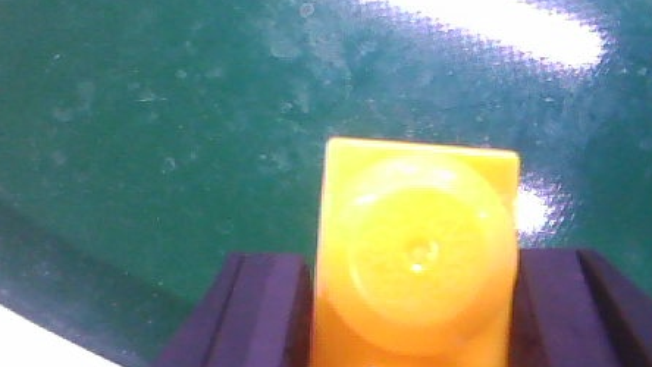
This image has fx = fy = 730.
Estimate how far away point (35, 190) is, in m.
0.307
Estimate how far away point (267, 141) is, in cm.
32.8
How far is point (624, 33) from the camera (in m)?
0.375
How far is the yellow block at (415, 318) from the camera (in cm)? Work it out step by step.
Real size ≈ 2.9 cm
Endpoints: (314, 312), (508, 325)
Size in pixels = √((508 - 314)² + (325 - 312)²) = 194 px
Distance from the camera = focal length × real size / size in pixels = 730 × 2.9 / 194 = 10.9 cm
